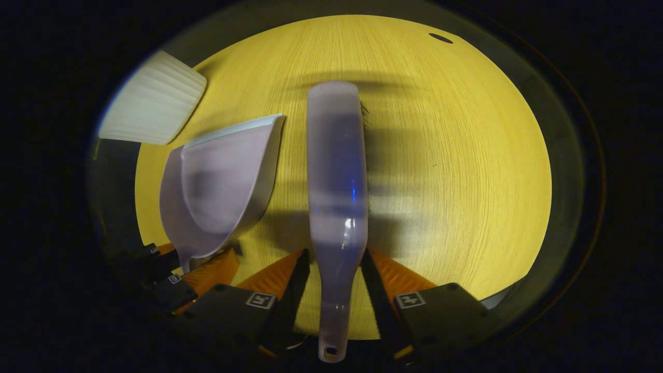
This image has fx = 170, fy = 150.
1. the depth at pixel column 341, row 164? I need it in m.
0.096
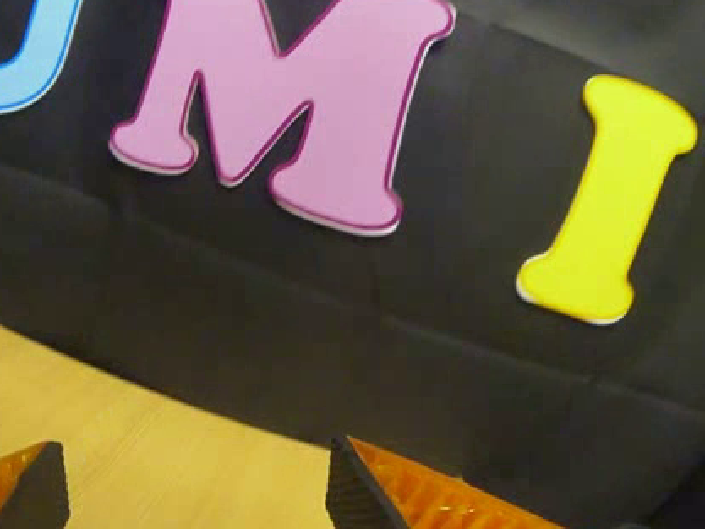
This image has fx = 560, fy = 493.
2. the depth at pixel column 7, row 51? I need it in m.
0.518
